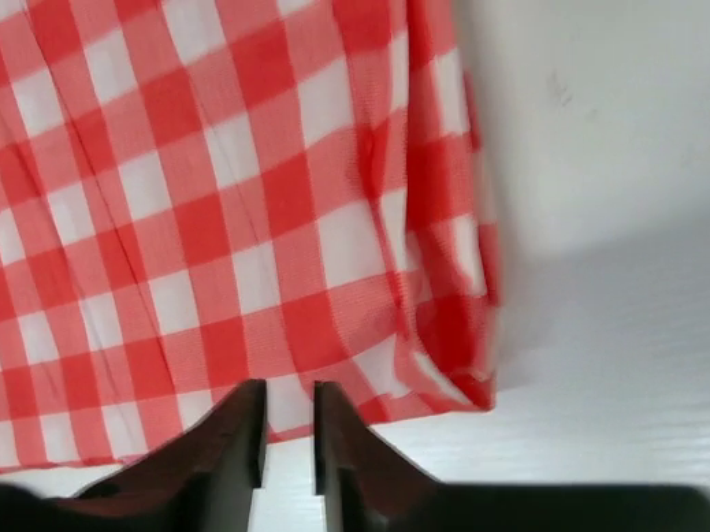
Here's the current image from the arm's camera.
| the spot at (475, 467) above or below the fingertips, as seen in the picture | below |
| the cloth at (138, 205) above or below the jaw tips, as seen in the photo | above |
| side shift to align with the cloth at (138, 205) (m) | 0.088 left |
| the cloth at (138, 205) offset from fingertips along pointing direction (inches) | 6.1 |
